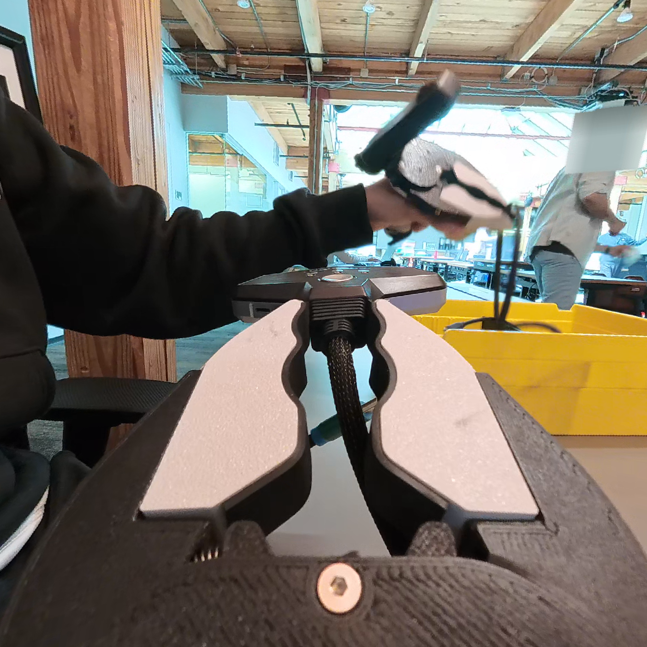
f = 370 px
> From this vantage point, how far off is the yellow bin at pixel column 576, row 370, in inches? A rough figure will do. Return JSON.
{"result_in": 13}
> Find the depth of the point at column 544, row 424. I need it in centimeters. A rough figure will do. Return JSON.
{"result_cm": 34}
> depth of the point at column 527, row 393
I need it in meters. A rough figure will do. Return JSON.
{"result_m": 0.33}
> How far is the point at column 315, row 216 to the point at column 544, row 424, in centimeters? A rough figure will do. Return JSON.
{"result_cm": 32}
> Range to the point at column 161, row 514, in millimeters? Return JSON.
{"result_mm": 63}
